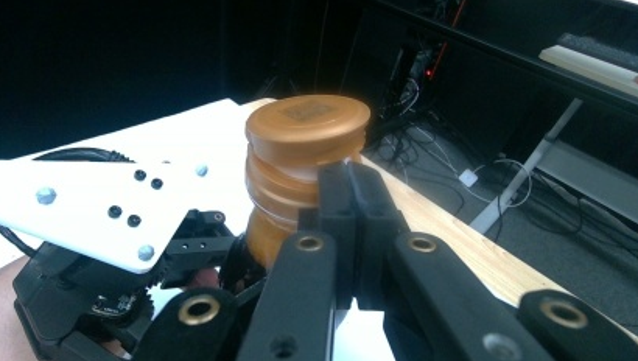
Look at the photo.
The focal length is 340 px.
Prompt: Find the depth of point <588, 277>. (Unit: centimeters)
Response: It's roughly 135.4 cm from the lens.

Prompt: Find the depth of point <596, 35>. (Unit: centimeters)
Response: It's roughly 128.1 cm from the lens.

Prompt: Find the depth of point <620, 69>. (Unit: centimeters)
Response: It's roughly 97.5 cm from the lens.

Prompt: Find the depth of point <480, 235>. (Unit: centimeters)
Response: It's roughly 45.9 cm from the lens.

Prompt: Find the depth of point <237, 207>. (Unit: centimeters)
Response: It's roughly 39.9 cm from the lens.

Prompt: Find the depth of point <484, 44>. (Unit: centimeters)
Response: It's roughly 90.9 cm from the lens.

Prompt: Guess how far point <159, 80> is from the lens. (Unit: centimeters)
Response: 116.0 cm from the camera.

